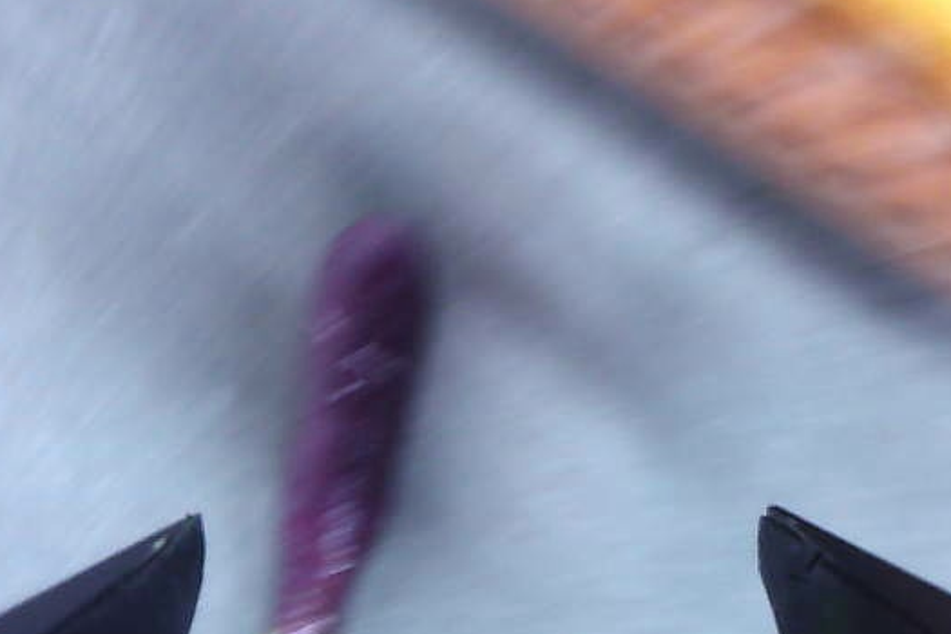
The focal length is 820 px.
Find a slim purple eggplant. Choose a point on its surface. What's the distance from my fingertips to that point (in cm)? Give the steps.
Where the fingertips would meet: pixel (484, 538), depth ~ 13.3 cm
Slim purple eggplant: pixel (368, 312), depth ~ 28.4 cm
Forward = object depth - fingertip depth = 28.4 - 13.3 = 15.1 cm
Right of the fingertips ~ -4.0 cm
Down from the fingertips ~ -4.8 cm
Distance = sqrt(forward**2 + right**2 + down**2) = sqrt(15.1**2 + (-4.0)**2 + (-4.8)**2) = 16.3 cm
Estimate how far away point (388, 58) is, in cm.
34.1
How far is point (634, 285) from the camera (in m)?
0.30
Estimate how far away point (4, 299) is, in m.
0.35
